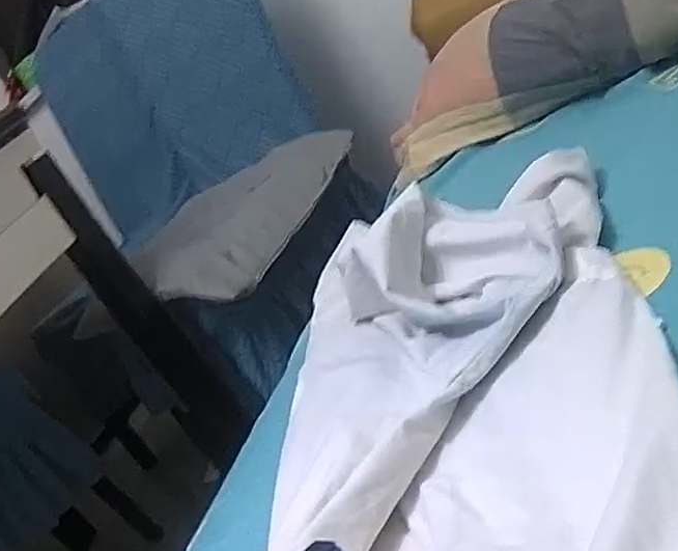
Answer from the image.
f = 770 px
**Locate a blue-covered chair with one point.**
(164, 83)

**Is the spot at pixel (31, 461) out past 3 m from the camera? True or false?**
False.

